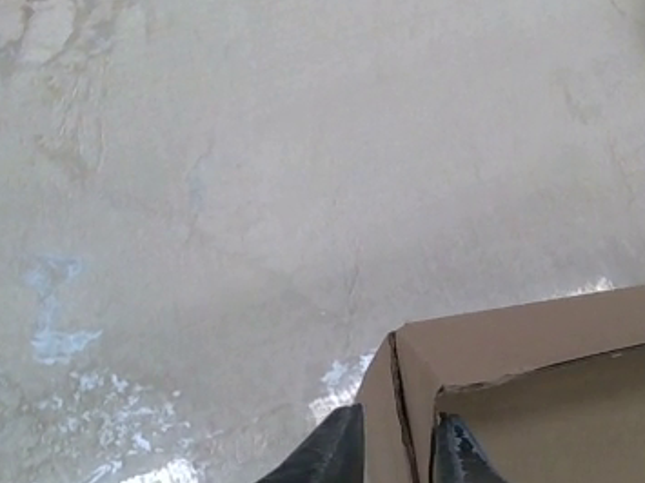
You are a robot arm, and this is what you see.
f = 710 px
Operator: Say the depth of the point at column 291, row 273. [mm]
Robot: Roughly 379 mm from the viewpoint.
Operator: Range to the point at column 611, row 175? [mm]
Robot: Close to 396 mm.
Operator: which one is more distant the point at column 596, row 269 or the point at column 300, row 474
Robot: It's the point at column 596, row 269.
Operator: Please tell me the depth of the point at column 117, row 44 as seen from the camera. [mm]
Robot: Estimated at 420 mm.
